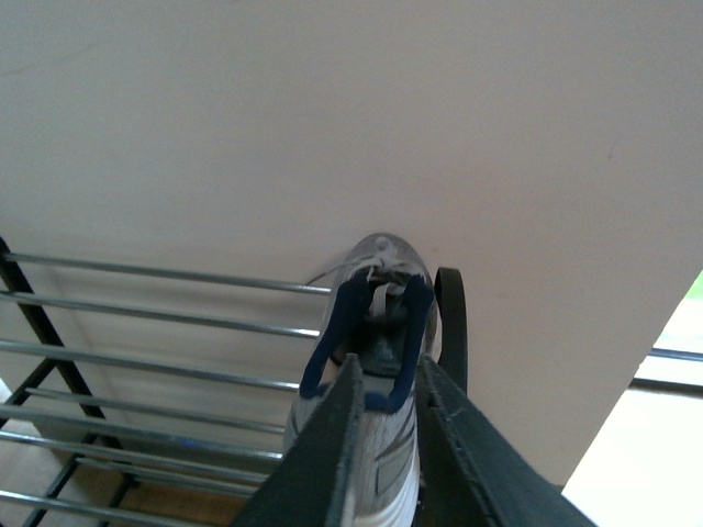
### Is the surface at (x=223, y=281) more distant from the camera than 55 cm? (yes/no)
no

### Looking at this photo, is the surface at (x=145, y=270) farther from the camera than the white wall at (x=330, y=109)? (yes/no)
yes

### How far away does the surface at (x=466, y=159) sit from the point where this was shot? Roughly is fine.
Somewhere near 0.35 m.

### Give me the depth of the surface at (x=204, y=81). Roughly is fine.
Approximately 0.33 m.

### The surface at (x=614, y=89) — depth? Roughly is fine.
Maybe 0.31 m.

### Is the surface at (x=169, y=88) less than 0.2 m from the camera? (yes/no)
no

